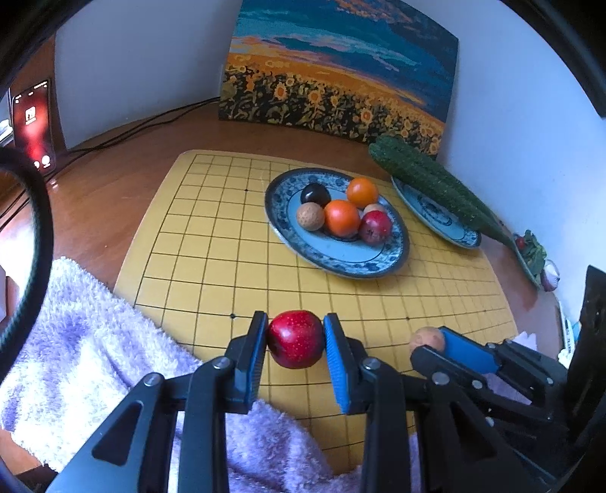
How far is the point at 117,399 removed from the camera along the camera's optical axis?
7.9 cm

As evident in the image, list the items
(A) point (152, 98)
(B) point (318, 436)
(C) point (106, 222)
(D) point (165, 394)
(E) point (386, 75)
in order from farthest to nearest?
(E) point (386, 75) > (A) point (152, 98) > (C) point (106, 222) > (B) point (318, 436) > (D) point (165, 394)

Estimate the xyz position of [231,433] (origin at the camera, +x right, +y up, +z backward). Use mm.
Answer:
(-33, -92, -94)

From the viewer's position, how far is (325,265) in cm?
17.4

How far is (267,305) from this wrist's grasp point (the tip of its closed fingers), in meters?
0.032

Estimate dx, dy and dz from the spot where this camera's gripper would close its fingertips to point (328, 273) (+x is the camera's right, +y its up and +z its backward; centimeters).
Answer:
(2.8, 2.3, -5.4)

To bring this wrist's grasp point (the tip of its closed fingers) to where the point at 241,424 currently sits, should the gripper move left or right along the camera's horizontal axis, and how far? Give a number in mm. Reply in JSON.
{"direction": "left", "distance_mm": 27}

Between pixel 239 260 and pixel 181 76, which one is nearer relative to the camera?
pixel 239 260

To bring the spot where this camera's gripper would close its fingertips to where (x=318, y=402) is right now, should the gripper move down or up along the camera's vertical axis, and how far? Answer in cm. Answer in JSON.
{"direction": "down", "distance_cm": 5.3}

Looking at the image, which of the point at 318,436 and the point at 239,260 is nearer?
the point at 318,436

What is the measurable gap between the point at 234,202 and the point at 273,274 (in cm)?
8.6

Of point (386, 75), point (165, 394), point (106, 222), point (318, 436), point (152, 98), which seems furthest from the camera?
point (386, 75)

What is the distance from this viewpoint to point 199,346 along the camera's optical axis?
0.127 meters

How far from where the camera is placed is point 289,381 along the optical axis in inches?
5.03

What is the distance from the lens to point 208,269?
0.532 feet

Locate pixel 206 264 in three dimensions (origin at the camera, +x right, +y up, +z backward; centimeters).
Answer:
(-6.5, -0.4, -16.3)

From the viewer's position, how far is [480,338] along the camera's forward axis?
18.0 cm

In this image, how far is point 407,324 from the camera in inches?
6.79

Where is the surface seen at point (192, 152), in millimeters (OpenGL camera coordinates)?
(-129, 134, -252)

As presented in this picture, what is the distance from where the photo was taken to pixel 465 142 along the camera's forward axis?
0.419m

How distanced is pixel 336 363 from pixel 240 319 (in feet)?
0.262

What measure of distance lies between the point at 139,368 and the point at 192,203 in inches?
5.93

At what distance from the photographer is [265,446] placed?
3.60 inches

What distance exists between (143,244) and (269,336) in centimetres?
13.1

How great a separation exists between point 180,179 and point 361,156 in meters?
0.291

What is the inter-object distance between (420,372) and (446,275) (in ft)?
0.504
